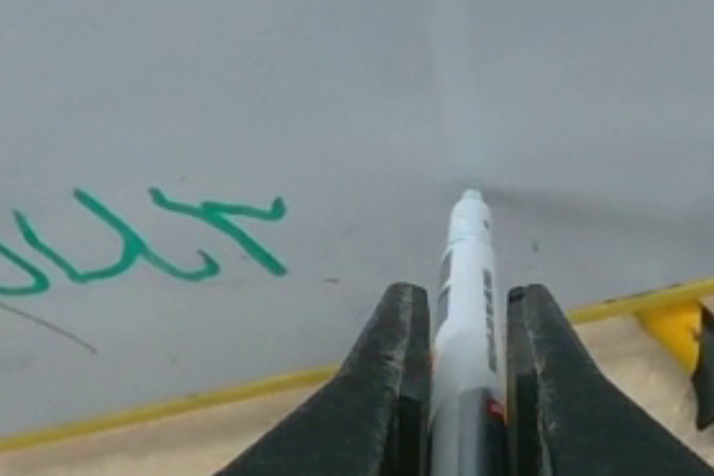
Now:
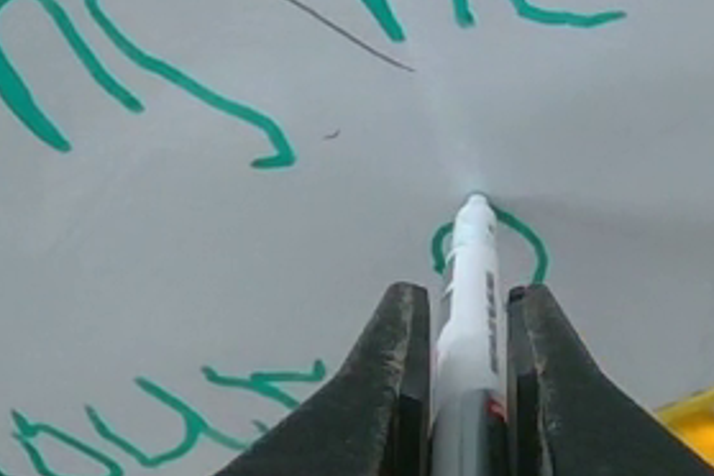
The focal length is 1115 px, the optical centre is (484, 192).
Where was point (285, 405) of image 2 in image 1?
[236, 231]
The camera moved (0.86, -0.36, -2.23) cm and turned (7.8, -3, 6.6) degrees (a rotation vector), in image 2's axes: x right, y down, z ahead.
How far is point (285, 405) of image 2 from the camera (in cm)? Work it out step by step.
Same point in image 1: (236, 231)
Lens distortion: small
With the camera's turn undone = (236, 231) rotated by (-7.8, 3, -6.6) degrees = (308, 408)
Shift in x = 308 - 285 = 23 px
Pixels from centre = 308 - 484 = -176 px
Depth = (focal length × move right - pixels from centre × move ahead) / shift = (1115 × 0.86 - (-176) × (-2.23)) / 23 = (958.9 - 392.48) / 23 = 566.42 / 23 = 24.6 cm
